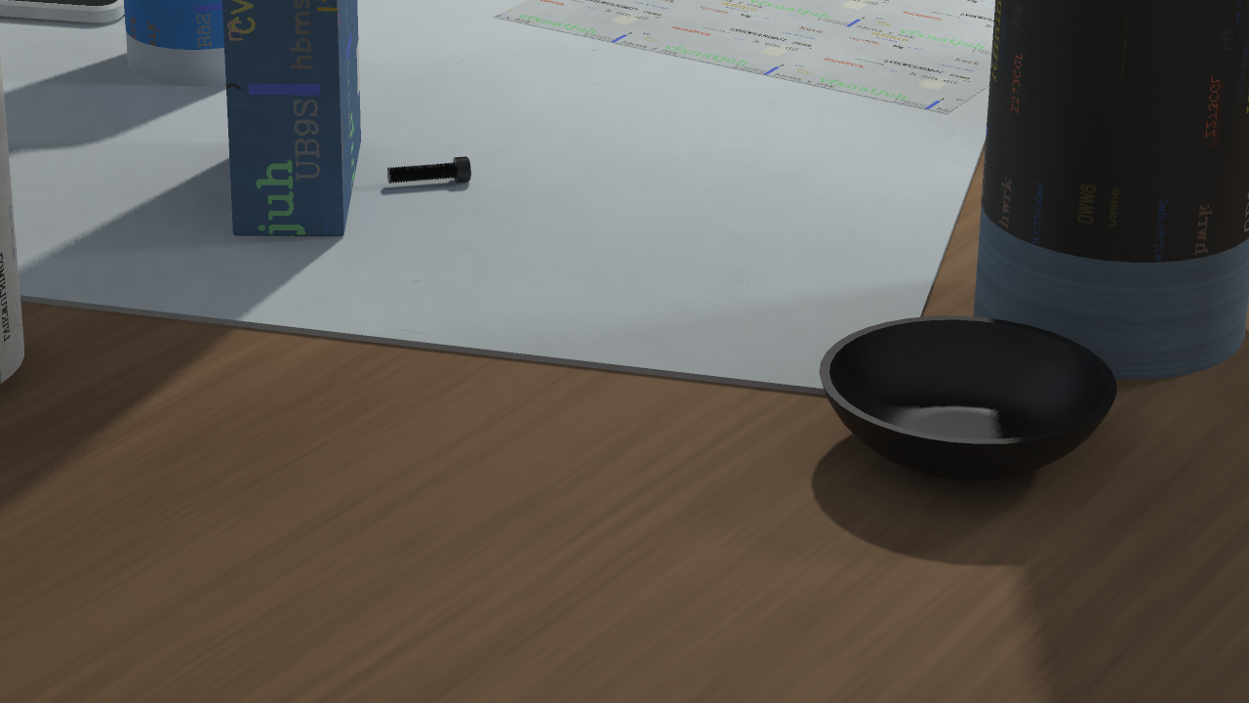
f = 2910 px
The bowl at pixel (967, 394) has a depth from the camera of 35.1 inches.
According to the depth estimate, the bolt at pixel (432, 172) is 41.2 inches from the camera.
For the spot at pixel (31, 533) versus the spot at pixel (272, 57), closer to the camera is the spot at pixel (31, 533).
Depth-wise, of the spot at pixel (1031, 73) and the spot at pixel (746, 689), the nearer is the spot at pixel (746, 689).
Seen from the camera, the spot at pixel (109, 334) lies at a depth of 36.8 inches.
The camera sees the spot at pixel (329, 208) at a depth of 39.3 inches.
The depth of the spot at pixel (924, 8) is 48.8 inches.
